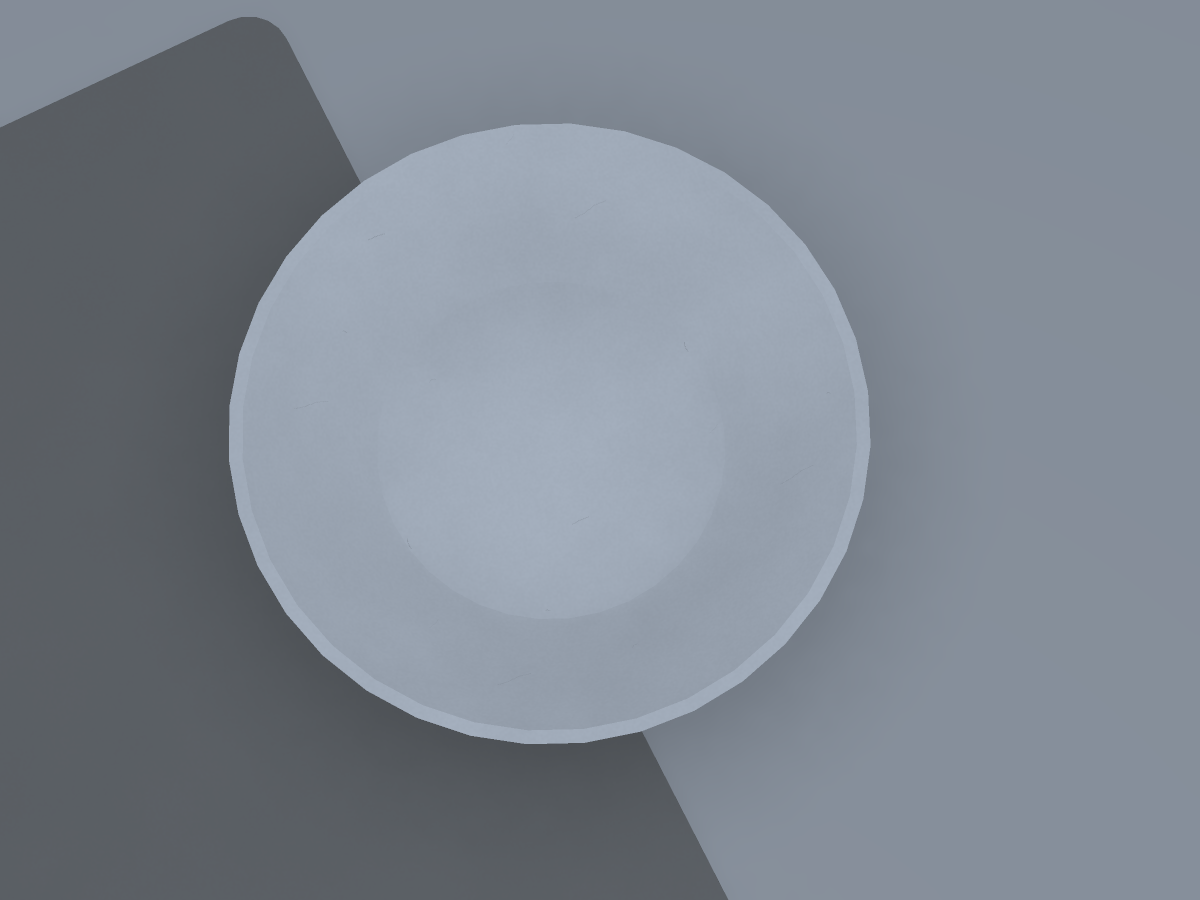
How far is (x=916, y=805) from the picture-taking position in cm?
69.0

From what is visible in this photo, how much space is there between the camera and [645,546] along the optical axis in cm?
70.0

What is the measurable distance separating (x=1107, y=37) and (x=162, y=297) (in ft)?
0.75

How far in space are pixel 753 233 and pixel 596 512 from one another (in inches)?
2.82

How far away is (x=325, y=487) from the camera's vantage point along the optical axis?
696mm

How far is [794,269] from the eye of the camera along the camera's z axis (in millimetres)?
697

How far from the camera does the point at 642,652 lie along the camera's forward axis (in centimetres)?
68.6

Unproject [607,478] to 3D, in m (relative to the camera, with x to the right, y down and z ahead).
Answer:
(0.002, 0.006, 0.704)

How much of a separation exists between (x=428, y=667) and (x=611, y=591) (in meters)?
0.05

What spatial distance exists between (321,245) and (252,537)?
0.224 ft

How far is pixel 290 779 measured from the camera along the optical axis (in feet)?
2.27

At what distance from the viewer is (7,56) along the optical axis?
0.73 metres

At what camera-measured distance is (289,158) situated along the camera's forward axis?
28.63 inches

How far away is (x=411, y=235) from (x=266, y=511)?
72mm

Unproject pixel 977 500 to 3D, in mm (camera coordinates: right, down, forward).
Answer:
(85, 11, 707)

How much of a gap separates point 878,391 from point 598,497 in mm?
69

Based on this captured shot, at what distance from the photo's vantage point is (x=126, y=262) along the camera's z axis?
0.72 metres

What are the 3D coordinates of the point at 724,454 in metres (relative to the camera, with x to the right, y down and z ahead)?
(0.028, 0.001, 0.705)
